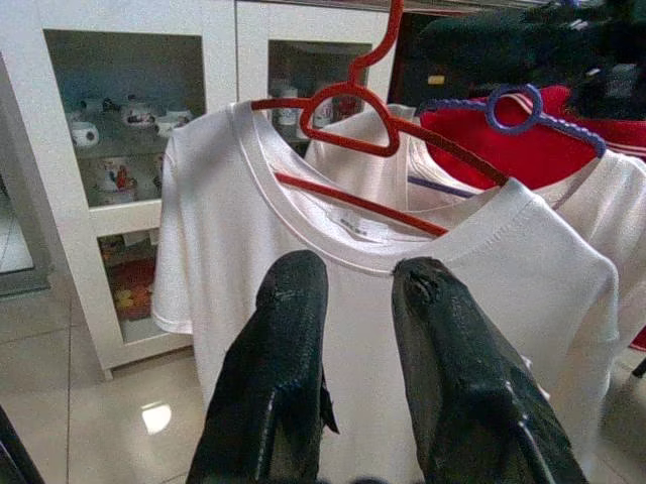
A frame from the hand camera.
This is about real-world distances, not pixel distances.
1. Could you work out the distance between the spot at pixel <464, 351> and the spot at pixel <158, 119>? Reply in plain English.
About 33.9 in apart.
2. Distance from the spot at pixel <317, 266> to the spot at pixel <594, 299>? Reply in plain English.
Looks like 10.2 in.
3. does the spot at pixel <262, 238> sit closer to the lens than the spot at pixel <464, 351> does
No.
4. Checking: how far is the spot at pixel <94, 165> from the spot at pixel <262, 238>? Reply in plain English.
23.6 in
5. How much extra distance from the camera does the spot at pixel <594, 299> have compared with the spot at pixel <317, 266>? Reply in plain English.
Something like 7.1 in.
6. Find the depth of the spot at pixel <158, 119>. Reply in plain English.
Approximately 31.7 in.
